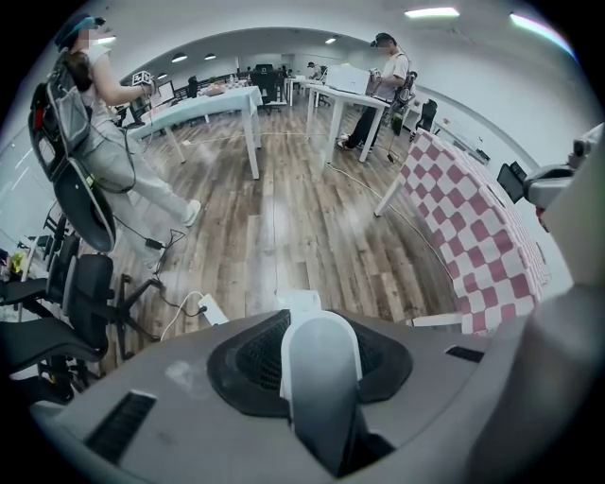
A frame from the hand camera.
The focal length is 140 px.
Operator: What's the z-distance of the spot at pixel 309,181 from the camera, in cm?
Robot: 132 cm.
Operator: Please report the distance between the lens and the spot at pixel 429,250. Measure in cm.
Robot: 106 cm.
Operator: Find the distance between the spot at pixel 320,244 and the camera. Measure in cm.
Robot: 100 cm.
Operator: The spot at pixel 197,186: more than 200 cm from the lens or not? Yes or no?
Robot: No.
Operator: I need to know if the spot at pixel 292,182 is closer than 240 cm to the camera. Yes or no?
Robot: Yes.
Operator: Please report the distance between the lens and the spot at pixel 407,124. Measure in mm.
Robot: 2934 mm.
